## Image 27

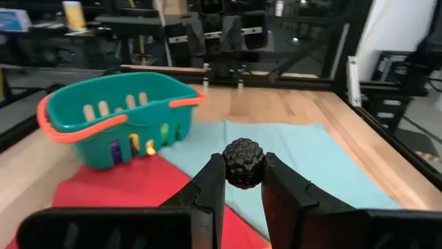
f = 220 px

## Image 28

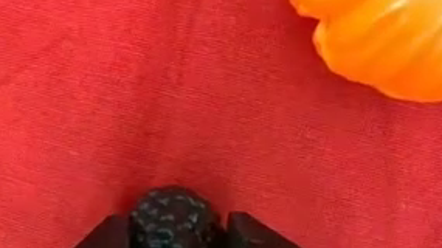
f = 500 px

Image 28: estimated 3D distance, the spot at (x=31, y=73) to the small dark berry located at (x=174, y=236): 4.7 centimetres
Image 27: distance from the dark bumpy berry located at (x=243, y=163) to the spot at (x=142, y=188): 24.6 centimetres
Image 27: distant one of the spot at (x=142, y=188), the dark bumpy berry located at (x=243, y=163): the spot at (x=142, y=188)
